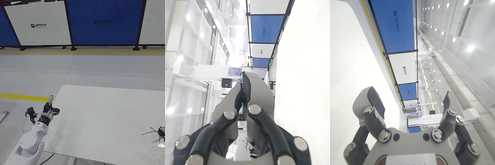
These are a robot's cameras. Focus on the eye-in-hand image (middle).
How far off is the spot at pixel (300, 27) from whoever took this picture? Measure in metres. Number only.
0.392
Need depth of the spot at pixel (253, 83) from the camera. Measure in metres. Number only.
0.110
I need the actual distance from the spot at pixel (194, 94) to the spot at pixel (297, 142), not the on-screen one. Measure in metres. Number only.
4.990
